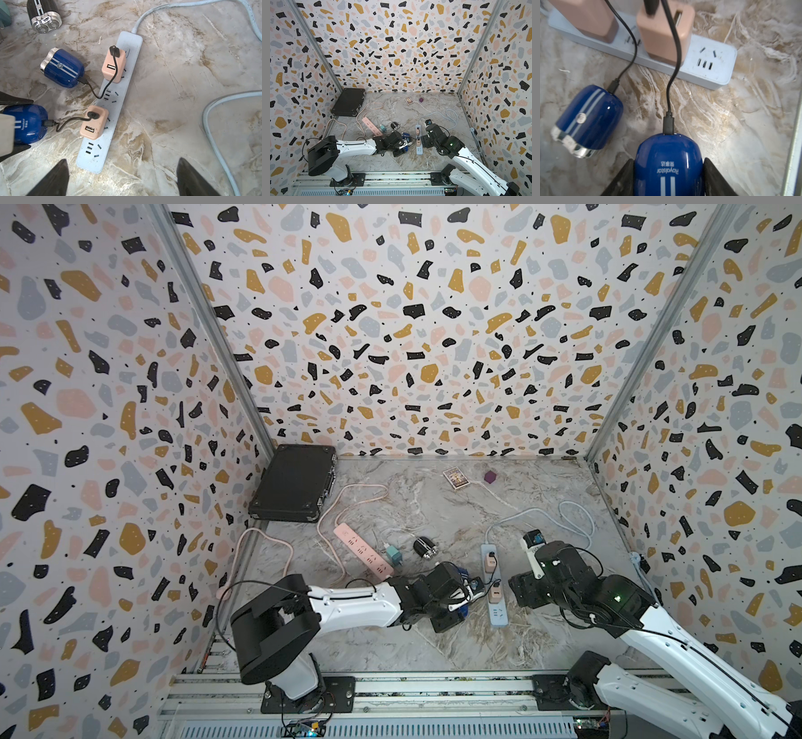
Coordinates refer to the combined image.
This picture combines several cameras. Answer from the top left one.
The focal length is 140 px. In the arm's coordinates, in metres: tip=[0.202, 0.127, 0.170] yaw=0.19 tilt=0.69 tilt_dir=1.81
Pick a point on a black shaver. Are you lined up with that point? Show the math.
Black shaver: at (43, 14)
Spot straight below the gripper: (126, 139)
Error right in the picture ≈ -0.155 m
Error up in the picture ≈ 0.209 m
Picture right, in the arm's axes = (cos(yaw), sin(yaw)) = (cos(0.19), sin(0.19)) = (0.982, 0.189)
Picture up, in the arm's axes = (-sin(yaw), cos(yaw)) = (-0.189, 0.982)
Move = error right × picture right + error up × picture up = -0.155 × (0.982, 0.189) + 0.209 × (-0.189, 0.982) = (-0.192, 0.176) m
Target = tip + move = (0.202, 0.127) + (-0.192, 0.176) = (0.010, 0.303) m
Distance to move = √((-0.192)² + 0.176²) = 0.260 m
Lined up (within 0.02 m)? 0.260 ≥ 0.02, so no
